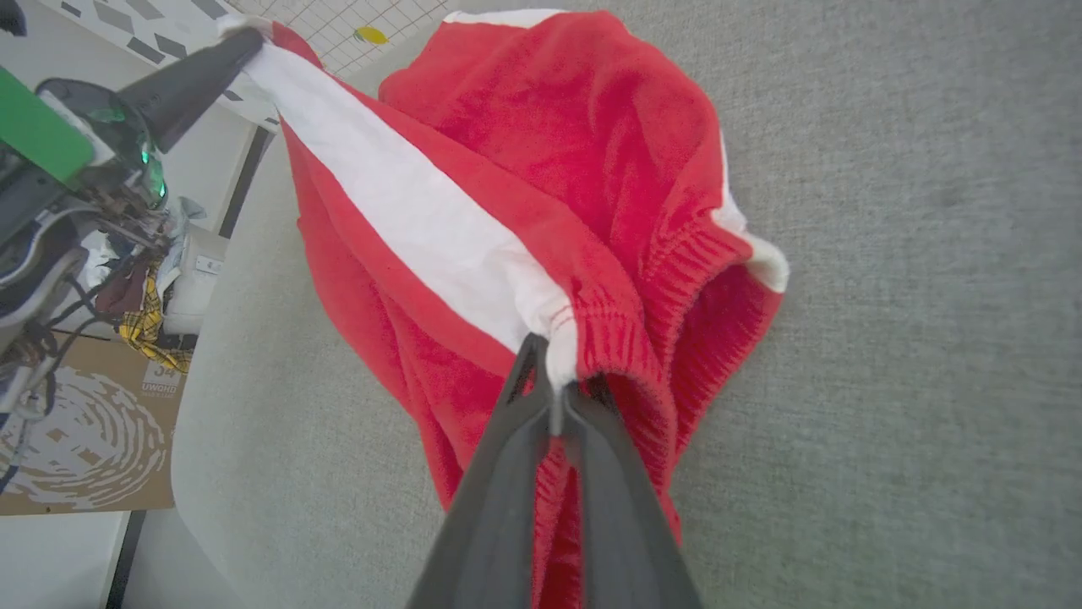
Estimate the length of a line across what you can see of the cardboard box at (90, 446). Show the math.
Real span ~ 51.9 cm
Edges: (85, 511), (101, 340)
Span in pixels = sqrt((101 - 85)**2 + (511 - 340)**2) = 172 px
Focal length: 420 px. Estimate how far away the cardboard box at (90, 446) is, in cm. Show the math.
Distance = focal length * real span / span in pixels = 420 * 51.9 / 172 = 126.7 cm
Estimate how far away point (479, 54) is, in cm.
21.0
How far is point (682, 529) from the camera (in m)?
0.122
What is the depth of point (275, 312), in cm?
33.5
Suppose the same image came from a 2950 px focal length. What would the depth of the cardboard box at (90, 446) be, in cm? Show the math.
Distance = focal length * real span / span in pixels = 2950 * 51.9 / 172 = 890.1 cm
